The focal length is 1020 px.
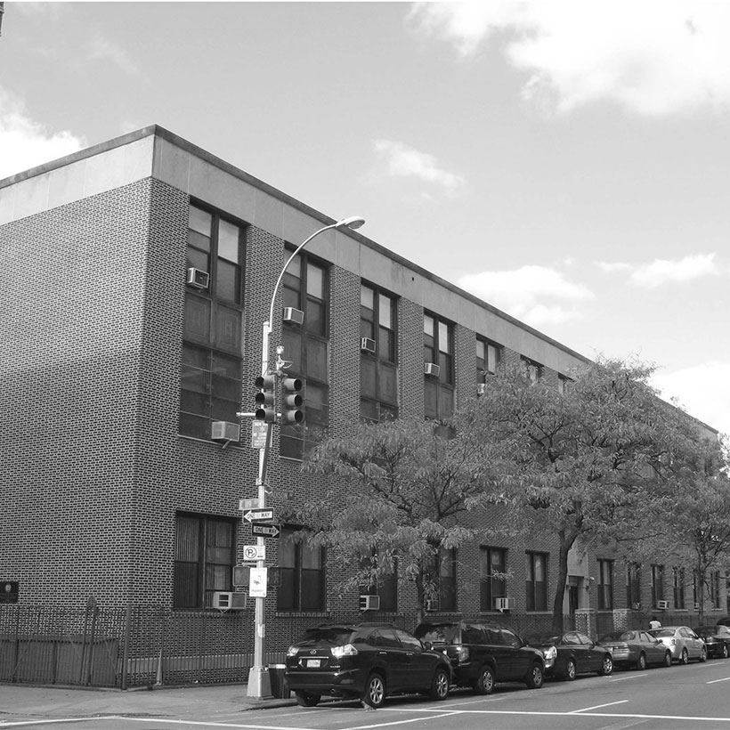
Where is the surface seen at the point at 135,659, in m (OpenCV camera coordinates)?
(-5.19, 6.66, 23.06)

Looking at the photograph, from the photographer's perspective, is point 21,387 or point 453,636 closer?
point 453,636

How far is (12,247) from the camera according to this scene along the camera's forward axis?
29.2 meters

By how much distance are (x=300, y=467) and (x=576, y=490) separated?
329 inches

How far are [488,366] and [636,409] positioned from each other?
1105 cm

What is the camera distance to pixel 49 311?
27.6 m

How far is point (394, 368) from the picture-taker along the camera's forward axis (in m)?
35.5

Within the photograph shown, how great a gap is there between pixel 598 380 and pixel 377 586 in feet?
32.2

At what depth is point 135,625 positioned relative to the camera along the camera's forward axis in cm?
2328

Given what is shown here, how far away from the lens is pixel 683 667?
35156mm

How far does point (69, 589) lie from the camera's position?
81.9 ft

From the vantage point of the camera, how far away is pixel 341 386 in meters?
32.3

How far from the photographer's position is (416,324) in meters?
36.8

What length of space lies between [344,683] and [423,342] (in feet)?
63.5

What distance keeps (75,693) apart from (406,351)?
17.9 metres

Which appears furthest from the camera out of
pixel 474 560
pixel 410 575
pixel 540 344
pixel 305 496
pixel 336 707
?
pixel 540 344

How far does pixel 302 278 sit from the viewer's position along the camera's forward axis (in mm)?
31453

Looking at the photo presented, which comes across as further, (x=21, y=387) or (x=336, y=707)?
(x=21, y=387)

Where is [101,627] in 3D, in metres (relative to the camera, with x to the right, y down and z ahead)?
(-6.01, 5.97, 23.22)

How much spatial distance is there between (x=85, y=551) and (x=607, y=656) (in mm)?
15767

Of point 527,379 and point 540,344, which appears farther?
point 540,344

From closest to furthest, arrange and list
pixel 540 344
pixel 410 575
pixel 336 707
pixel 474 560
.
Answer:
pixel 336 707
pixel 410 575
pixel 474 560
pixel 540 344

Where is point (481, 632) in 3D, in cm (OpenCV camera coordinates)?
(266, 614, 2338)
